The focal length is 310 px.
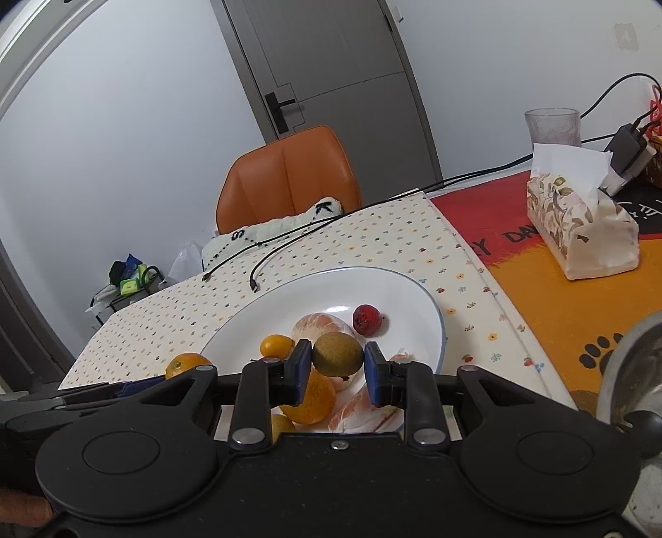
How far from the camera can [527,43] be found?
0.54m

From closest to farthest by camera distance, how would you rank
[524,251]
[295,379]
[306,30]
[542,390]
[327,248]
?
[295,379] → [542,390] → [524,251] → [327,248] → [306,30]

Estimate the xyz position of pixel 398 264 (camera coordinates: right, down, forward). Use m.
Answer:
(0.065, -0.010, 0.347)

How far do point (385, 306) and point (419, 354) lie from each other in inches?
2.65

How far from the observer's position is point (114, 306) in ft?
5.70

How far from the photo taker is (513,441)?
0.161 feet

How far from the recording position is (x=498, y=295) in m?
0.24

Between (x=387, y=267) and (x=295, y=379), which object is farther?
(x=387, y=267)

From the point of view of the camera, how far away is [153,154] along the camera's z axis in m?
1.49

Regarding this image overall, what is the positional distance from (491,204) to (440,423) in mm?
410

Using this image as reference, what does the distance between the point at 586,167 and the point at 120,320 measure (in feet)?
2.56

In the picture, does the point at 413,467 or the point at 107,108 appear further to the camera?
the point at 107,108

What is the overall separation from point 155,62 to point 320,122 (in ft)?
3.52

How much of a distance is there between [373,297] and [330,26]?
166.1cm

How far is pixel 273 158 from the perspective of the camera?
0.88 metres

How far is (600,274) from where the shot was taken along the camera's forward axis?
20.7 cm

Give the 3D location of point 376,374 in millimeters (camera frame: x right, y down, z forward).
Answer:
(12, 34, 100)

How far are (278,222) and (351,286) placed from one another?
0.60m

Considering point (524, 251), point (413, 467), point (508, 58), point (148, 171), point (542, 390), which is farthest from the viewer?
point (148, 171)

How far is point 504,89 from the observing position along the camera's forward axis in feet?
2.49

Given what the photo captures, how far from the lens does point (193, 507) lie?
0.114ft

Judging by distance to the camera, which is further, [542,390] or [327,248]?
[327,248]

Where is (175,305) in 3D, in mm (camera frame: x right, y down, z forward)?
(-283, 56, 475)
